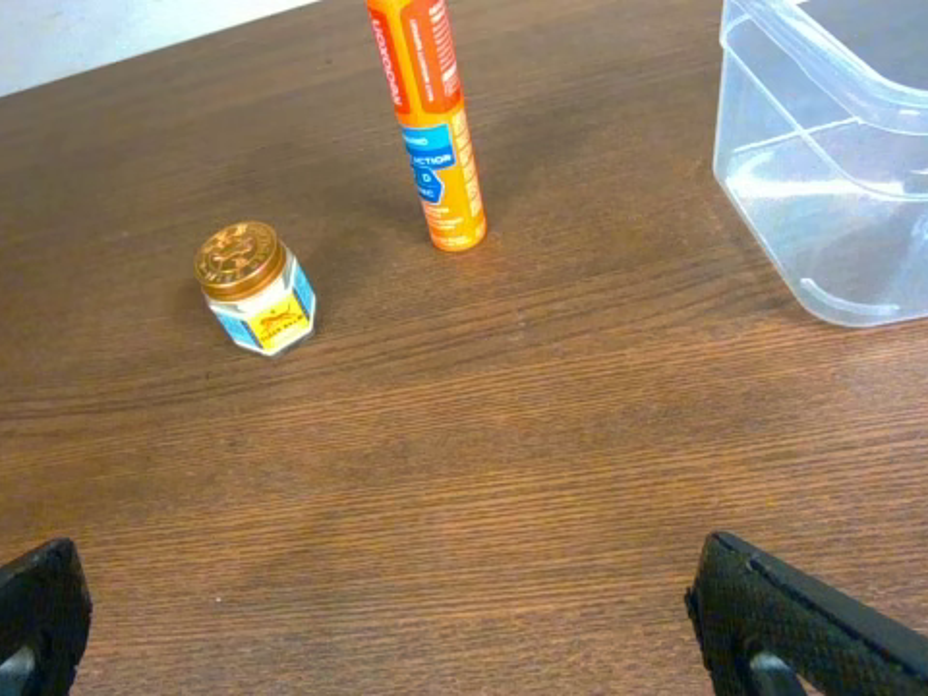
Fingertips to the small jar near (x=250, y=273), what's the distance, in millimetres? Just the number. 188
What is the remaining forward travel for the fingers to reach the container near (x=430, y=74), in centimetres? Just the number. 18.7
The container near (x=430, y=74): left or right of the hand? right
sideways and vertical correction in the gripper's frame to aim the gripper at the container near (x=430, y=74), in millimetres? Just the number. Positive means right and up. 13, 62
